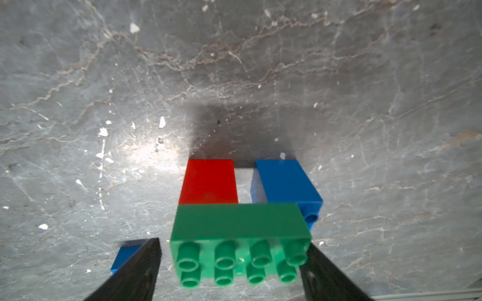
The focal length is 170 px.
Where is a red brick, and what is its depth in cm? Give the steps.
Position in the image: (208, 182)
Opposite edges: (183, 182), (235, 181)
Size in pixels = sqrt((235 - 183)^2 + (182 - 181)^2) = 52 px
Actual size ≈ 3.2 cm
Distance from the camera = focal length * actual size / size in pixels = 170 * 3.2 / 52 = 10.5 cm
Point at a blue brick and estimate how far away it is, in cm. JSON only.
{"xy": [287, 182], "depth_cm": 10.6}
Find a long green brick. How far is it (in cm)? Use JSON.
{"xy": [241, 235], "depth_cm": 7.4}
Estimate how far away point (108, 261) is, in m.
0.175
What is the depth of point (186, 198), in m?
0.092
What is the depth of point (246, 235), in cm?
7.4
